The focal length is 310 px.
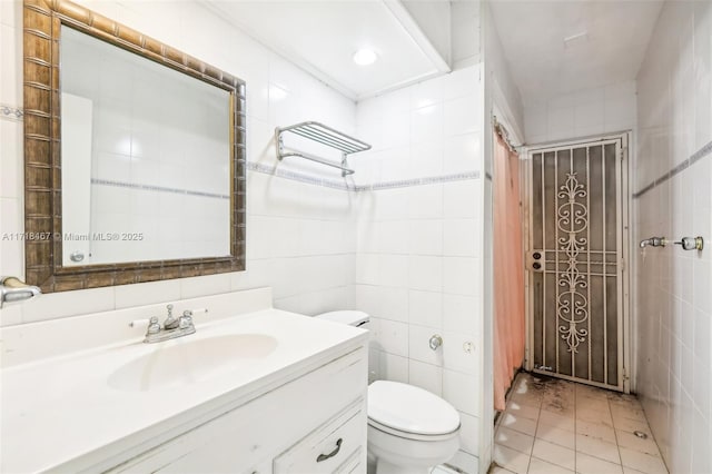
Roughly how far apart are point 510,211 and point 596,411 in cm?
152

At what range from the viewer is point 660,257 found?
1.76m

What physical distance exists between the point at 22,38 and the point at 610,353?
369 centimetres

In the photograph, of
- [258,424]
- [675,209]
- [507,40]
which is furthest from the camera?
[507,40]

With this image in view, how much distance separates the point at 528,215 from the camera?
9.26 feet

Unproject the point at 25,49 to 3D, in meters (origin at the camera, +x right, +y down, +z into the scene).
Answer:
(-0.87, -0.49, 0.82)

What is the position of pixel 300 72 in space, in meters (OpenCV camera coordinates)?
(-0.28, -0.85, 1.61)

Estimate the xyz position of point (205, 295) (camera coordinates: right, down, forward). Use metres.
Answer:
(-0.57, 0.22, 1.19)

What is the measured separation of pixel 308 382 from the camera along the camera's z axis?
0.84m

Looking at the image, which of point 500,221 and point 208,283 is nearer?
point 208,283

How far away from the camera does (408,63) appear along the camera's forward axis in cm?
158

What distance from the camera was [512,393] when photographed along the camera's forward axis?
7.93 feet

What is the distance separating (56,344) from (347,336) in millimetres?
796

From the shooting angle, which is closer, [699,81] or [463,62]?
[699,81]

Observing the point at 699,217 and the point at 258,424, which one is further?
the point at 699,217

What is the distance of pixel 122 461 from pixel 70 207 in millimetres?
743

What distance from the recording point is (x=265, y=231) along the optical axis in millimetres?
1426

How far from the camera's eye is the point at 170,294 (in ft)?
3.58

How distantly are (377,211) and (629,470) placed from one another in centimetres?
190

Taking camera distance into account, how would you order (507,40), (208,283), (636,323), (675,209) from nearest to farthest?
(208,283) → (675,209) → (507,40) → (636,323)

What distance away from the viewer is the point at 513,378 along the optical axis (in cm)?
261

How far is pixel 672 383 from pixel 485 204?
125cm

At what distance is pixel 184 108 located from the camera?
1.18 m
